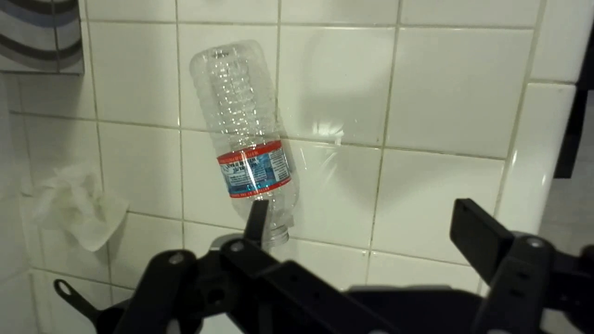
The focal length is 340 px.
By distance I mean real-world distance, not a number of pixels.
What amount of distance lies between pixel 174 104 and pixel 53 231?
26.0cm

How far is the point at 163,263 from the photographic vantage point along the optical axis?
0.338 ft

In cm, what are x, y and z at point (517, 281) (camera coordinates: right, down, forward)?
(5.7, 2.9, 8.9)

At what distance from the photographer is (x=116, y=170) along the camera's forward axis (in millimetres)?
414

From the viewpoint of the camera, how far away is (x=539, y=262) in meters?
0.102

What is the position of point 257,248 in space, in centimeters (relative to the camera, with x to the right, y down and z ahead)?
(-1.4, 2.6, 11.4)

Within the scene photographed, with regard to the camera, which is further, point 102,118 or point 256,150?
point 102,118

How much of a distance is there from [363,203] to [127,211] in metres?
0.288

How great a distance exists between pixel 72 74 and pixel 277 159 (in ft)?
0.909

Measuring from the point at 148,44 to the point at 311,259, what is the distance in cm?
29.4

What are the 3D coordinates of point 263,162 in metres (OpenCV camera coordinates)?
(-0.033, -0.007, 0.306)

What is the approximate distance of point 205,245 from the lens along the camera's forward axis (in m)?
0.407

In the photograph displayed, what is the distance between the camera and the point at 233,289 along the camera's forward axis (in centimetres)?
11.4

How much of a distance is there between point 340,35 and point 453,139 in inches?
5.64

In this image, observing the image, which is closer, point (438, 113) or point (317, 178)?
point (438, 113)

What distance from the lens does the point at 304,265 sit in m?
0.382

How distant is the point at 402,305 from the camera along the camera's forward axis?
0.089 metres

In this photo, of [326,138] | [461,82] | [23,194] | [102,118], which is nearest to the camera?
[461,82]

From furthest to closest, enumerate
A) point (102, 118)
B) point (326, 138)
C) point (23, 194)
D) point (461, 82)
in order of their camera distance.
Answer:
point (23, 194), point (102, 118), point (326, 138), point (461, 82)

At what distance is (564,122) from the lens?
292 millimetres

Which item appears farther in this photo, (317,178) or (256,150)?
(317,178)

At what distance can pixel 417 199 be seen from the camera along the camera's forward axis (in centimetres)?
33.6

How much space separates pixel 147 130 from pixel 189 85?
7.6cm
